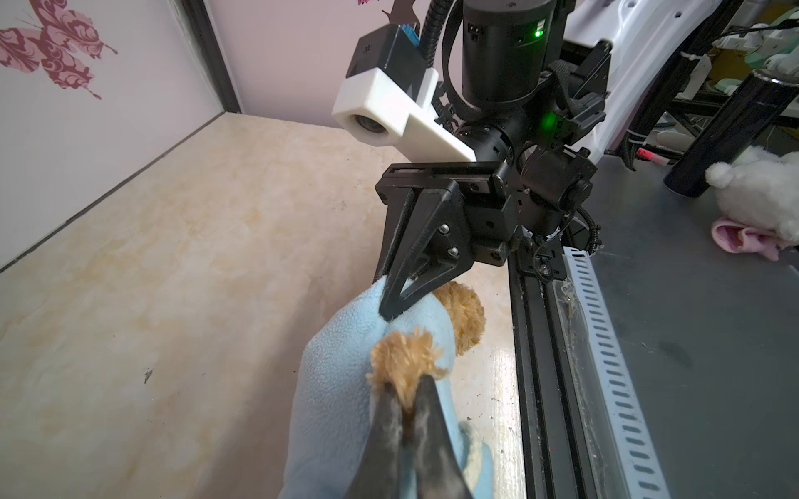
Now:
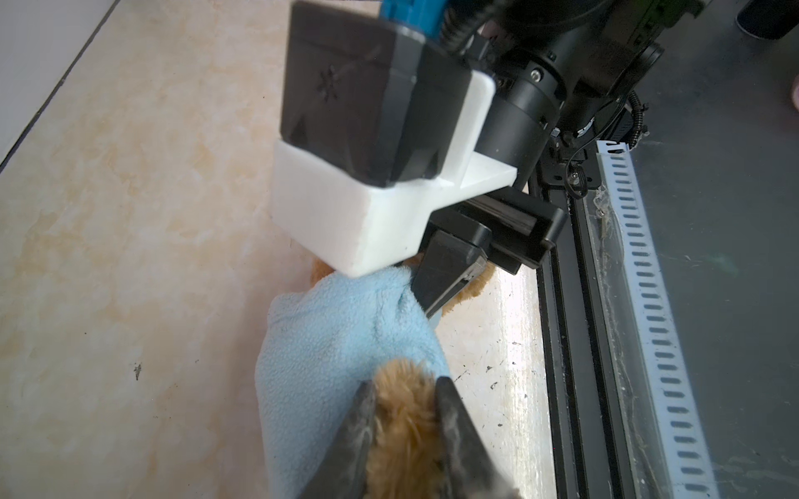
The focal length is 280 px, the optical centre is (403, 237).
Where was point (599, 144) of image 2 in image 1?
[565, 249]
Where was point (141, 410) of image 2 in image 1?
[138, 412]
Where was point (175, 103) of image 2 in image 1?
[242, 179]
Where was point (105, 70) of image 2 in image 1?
[197, 152]
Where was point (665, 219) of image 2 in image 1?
[622, 312]
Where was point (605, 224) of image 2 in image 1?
[571, 308]
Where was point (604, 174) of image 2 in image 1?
[570, 270]
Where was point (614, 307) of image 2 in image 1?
[583, 378]
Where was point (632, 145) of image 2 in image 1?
[591, 252]
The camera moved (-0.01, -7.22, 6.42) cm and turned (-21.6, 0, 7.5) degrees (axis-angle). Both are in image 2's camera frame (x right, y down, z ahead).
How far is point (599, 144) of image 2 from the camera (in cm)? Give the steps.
In image 1: (565, 249)
Lens distortion: small
Without the rotation = (565, 249) rotated by (21.6, 0, -7.5) degrees = (570, 116)
Disparity in x = 570 - 599 = -29 px
Pixels from centre = 570 - 403 = 167 px
Depth = (focal length * move right - pixels from centre * move ahead) / disparity = (280 * (-0.01) - 167 * 6.42) / (-29) = (-2.8 - 1072.14) / (-29) = -1074.94 / (-29) = 37.1 cm
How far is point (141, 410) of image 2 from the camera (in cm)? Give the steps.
In image 1: (138, 412)
Lens distortion: small, but non-square pixels can throw off triangulation
Depth by eye ≈ 27.1 cm
